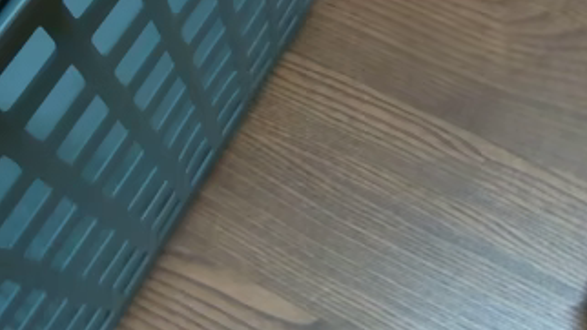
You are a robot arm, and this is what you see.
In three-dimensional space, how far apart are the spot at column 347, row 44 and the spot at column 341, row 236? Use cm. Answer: Close to 14.8 centimetres.
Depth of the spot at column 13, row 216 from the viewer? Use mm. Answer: Somewhere near 232 millimetres.
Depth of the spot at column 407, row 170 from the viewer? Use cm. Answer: Looks like 40.5 centimetres.
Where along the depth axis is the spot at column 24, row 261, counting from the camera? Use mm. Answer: Approximately 246 millimetres.
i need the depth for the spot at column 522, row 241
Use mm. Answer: Maybe 378 millimetres.
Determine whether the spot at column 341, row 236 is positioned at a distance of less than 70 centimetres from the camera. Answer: Yes
